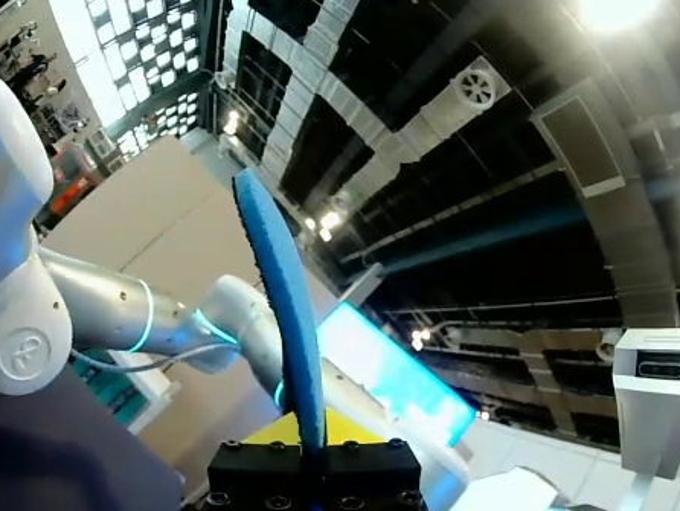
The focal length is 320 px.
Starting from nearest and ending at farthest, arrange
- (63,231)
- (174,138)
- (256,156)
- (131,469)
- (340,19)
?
(131,469) → (63,231) → (174,138) → (340,19) → (256,156)

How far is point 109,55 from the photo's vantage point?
431.0cm

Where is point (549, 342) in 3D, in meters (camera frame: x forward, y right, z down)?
(5.196, 4.147, 1.581)

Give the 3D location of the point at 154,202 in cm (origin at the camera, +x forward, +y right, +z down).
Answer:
(207.7, -134.9, -42.1)

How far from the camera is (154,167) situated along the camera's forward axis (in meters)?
2.164

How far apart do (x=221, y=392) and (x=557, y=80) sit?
192.84 inches

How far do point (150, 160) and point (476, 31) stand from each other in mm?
4088

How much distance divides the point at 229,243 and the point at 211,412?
1.135 m

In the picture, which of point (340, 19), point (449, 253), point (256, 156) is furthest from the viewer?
point (256, 156)

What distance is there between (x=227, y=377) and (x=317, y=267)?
7260mm

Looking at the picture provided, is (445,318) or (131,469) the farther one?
(445,318)

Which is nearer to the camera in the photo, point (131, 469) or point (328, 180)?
point (131, 469)

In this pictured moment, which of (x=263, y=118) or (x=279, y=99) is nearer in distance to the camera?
(x=279, y=99)

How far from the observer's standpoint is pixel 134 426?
1.250 metres

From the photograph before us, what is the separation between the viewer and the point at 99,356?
4.292 feet

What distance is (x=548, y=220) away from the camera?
164.86 inches

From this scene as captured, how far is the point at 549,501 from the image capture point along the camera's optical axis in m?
0.313

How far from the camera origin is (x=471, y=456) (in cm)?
231.2

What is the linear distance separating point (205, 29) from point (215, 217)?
677.1 cm

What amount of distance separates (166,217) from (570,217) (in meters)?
5.006

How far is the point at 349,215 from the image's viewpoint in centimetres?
755.1

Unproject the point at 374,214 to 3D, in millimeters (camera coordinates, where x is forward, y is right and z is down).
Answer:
(7182, 770, -926)

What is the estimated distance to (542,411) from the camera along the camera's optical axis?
6.043m
